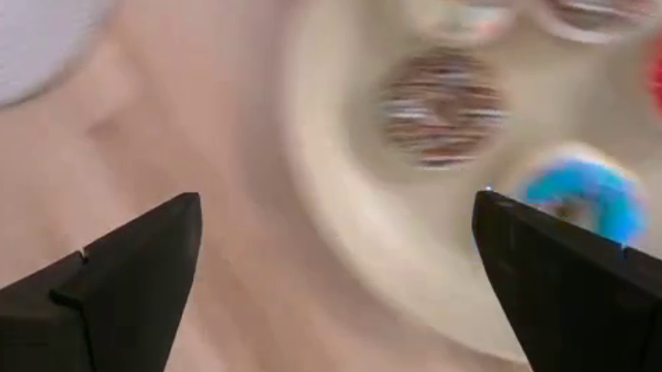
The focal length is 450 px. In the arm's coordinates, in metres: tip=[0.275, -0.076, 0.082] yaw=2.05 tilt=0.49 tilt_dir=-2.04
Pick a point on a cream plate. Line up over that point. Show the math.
Cream plate: pixel (342, 166)
Where the gripper would land: (391, 181)
Gap right in the image ≈ -0.020 m
Gap up in the image ≈ 0.007 m
Image right, in the arm's axes = (cos(yaw), sin(yaw)) = (cos(2.05), sin(2.05)) = (-0.461, 0.887)
Image up, in the arm's axes = (-sin(yaw), cos(yaw)) = (-0.887, -0.461)
Move = gap right × image right + gap up × image up = -0.020 × (-0.461, 0.887) + 0.007 × (-0.887, -0.461) = (0.003, -0.021) m
Target = tip + move = (0.275, -0.076) + (0.003, -0.021) = (0.278, -0.097) m
Length of the move = √(0.003² + (-0.021)²) = 0.021 m
Already lined up (within 0.02 m)? 0.021 ≥ 0.02, so no
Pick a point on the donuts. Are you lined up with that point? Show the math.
Donuts: pixel (442, 105)
Where the gripper would land: (391, 181)
Gap right in the image ≈ 0.024 m
Gap up in the image ≈ 0.033 m
Image right, in the arm's axes = (cos(yaw), sin(yaw)) = (cos(2.05), sin(2.05)) = (-0.461, 0.887)
Image up, in the arm's axes = (-sin(yaw), cos(yaw)) = (-0.887, -0.461)
Move = gap right × image right + gap up × image up = 0.024 × (-0.461, 0.887) + 0.033 × (-0.887, -0.461) = (-0.040, 0.006) m
Target = tip + move = (0.275, -0.076) + (-0.040, 0.006) = (0.235, -0.070) m
Length of the move = √((-0.040)² + 0.006²) = 0.040 m
Lined up (within 0.02 m)? 0.040 ≥ 0.02, so no
